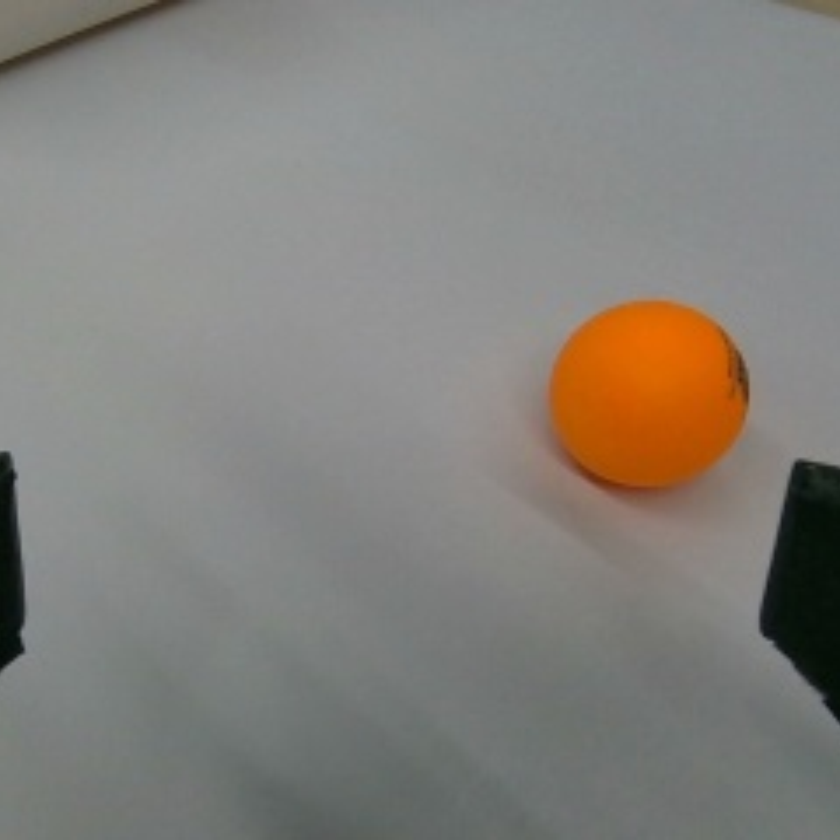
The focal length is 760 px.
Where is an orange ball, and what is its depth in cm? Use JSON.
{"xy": [645, 372], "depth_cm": 15.2}
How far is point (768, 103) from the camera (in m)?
0.28
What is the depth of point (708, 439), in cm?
15.0
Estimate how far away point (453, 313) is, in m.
0.21
